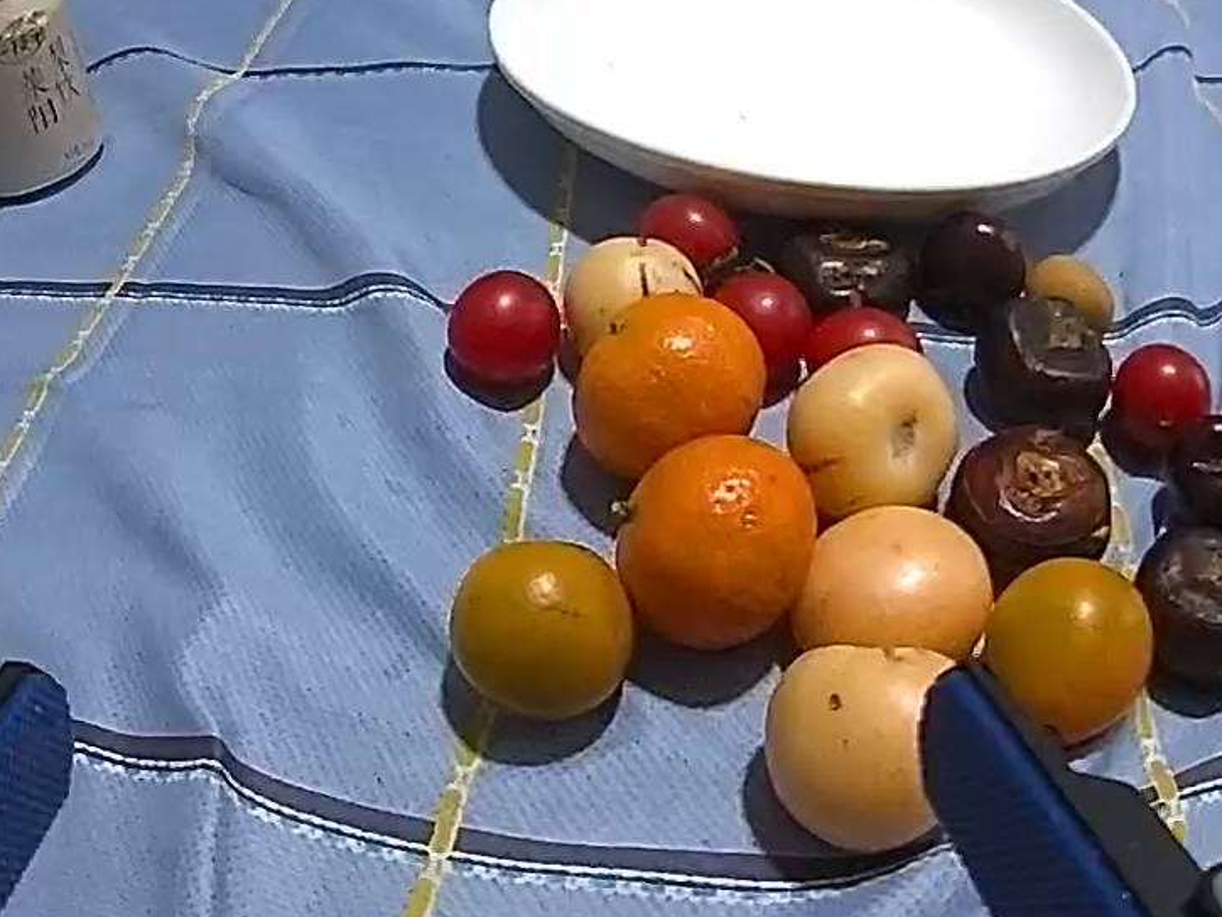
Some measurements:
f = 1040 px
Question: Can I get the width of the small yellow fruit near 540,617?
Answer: It's about 3.6 centimetres across.

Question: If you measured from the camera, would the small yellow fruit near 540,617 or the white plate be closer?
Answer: Looks like the small yellow fruit.

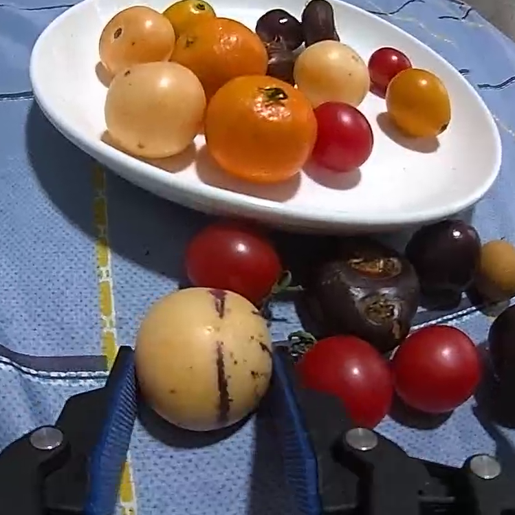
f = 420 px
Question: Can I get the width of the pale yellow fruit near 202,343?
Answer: It's about 3.6 centimetres across.

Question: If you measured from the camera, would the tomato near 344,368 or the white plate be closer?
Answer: Looks like the tomato.

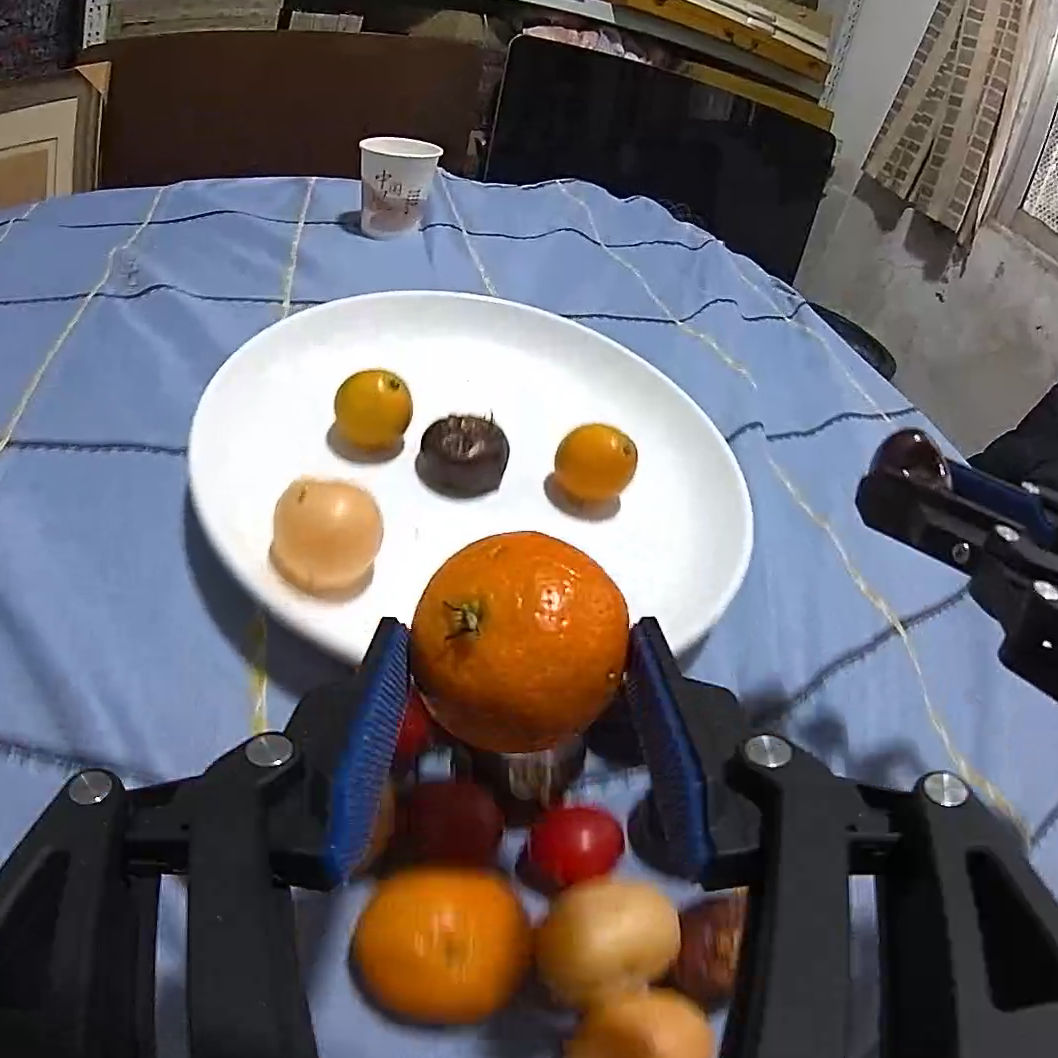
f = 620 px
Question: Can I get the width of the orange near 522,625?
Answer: It's about 4.2 centimetres across.

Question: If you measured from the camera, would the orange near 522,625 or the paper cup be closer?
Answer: Looks like the orange.

